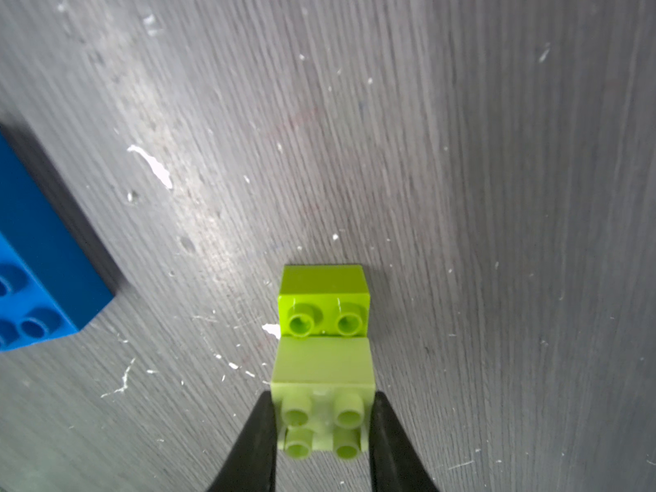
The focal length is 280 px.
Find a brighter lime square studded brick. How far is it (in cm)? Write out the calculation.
Location: (324, 292)
Edge pixels: (278, 300), (369, 300)
Span in pixels = 369 − 278 = 91 px
Real span ≈ 3.1 cm
Depth = focal length × real span / span in pixels = 280 × 3.1 / 91 = 9.5 cm
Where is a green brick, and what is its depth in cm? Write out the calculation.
Location: (324, 386)
Edge pixels: (271, 397), (373, 398)
Span in pixels = √((373 − 271)² + (398 − 397)²) = 102 px
Real span ≈ 3.1 cm
Depth = focal length × real span / span in pixels = 280 × 3.1 / 102 = 8.5 cm
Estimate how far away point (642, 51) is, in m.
0.08
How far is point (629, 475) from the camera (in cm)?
18.8
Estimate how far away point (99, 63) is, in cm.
7.9
